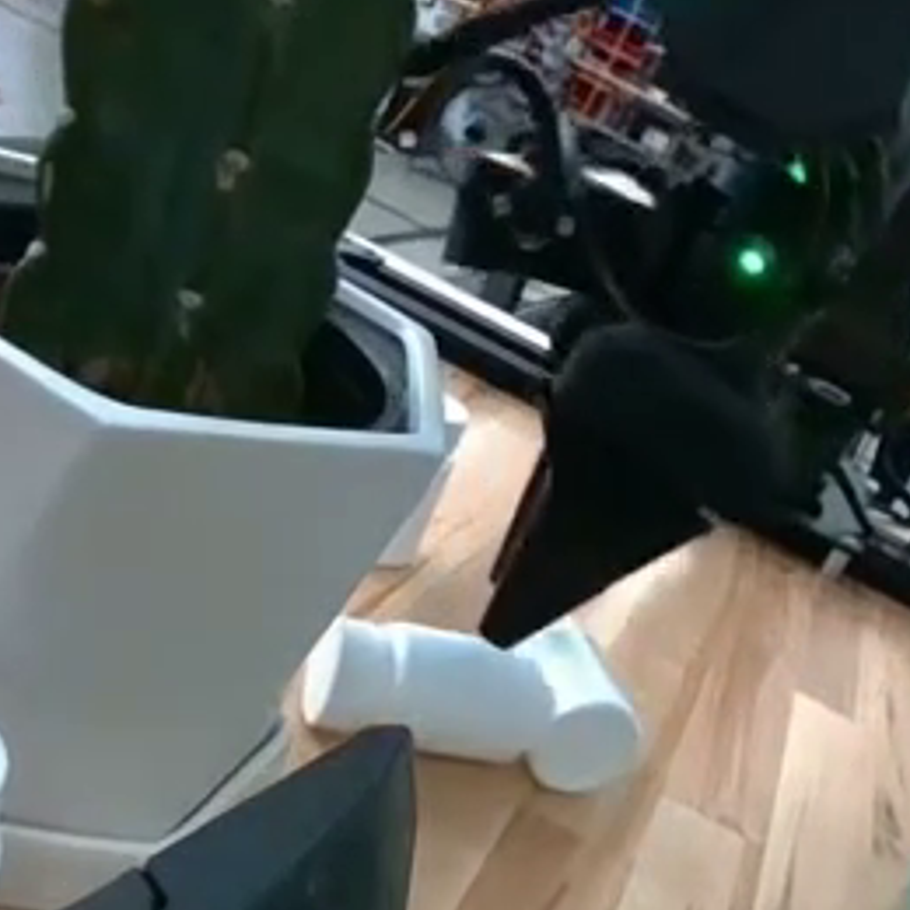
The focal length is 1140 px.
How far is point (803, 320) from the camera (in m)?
0.333
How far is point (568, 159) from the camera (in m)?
0.319
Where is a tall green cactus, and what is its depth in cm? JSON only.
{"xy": [229, 50], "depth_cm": 20.1}
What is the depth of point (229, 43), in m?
0.201
